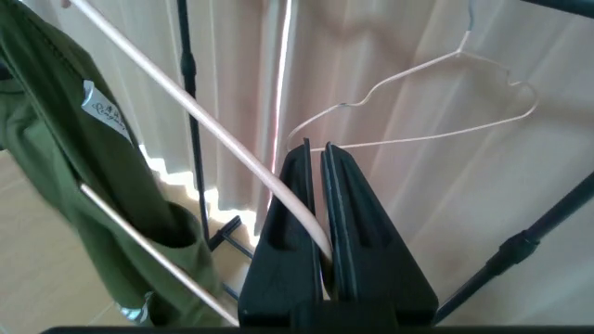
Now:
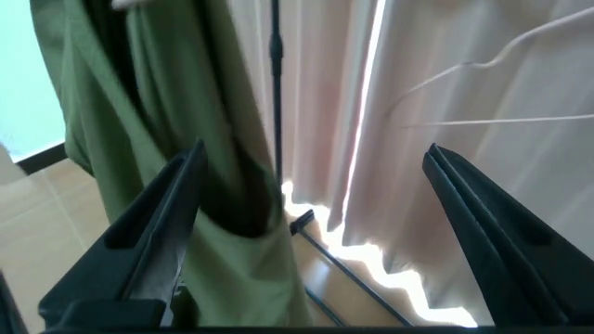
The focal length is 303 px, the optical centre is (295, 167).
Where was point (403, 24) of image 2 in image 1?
[307, 50]
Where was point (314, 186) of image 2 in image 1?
[239, 192]
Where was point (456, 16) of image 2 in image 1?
[350, 46]
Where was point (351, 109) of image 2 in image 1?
[267, 122]
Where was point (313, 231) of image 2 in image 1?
[240, 236]
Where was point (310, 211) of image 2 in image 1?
[237, 218]
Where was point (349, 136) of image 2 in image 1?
[268, 147]
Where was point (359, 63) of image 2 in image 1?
[272, 81]
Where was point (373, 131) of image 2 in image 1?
[289, 142]
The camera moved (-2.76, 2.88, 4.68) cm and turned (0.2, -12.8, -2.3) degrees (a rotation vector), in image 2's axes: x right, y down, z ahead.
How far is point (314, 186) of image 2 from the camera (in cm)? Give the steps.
In image 1: (239, 192)
Lens distortion: small
Corrected for the turn = (239, 192) rotated by (-0.2, 12.8, 2.3) degrees = (306, 192)
Parallax in x = 306 - 314 = -8 px, too small to triangulate
Estimated depth ≈ 108.9 cm
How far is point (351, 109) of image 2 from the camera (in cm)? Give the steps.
In image 1: (267, 122)
Lens distortion: small
Corrected for the turn = (267, 122) rotated by (-0.2, 12.8, 2.3) degrees = (337, 123)
Parallax in x = 337 - 351 = -14 px
Pixels from centre = 337 - 295 = 42 px
Depth = (focal length · move right - pixels from centre · move ahead) / parallax = (303 · (-2.76) - 42 · 4.68) / (-14) = (-836.28 - 196.56) / (-14) = -1032.84 / (-14) = 73.8 cm
